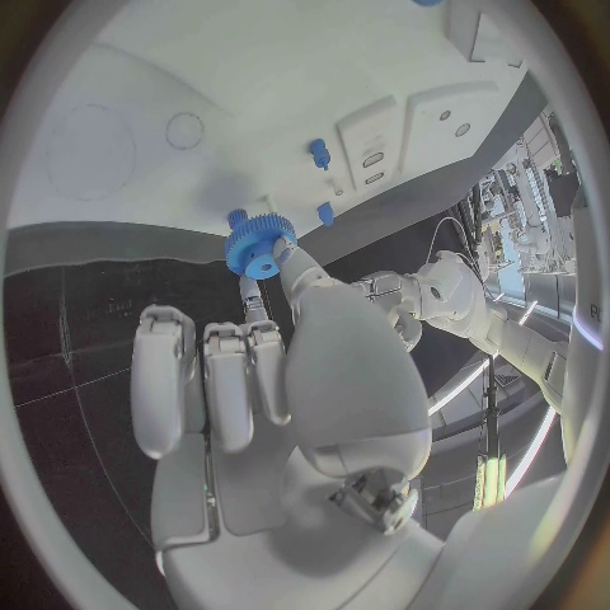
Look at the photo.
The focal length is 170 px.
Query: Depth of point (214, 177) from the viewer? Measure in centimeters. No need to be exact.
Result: 11 centimeters
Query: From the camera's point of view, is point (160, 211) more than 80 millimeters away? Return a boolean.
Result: True
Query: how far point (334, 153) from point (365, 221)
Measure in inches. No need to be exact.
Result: 10 inches
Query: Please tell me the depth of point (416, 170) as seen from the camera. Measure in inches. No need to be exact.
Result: 7 inches
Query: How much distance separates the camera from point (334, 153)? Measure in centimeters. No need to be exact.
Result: 14 centimeters
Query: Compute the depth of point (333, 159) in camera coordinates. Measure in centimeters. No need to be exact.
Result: 15 centimeters
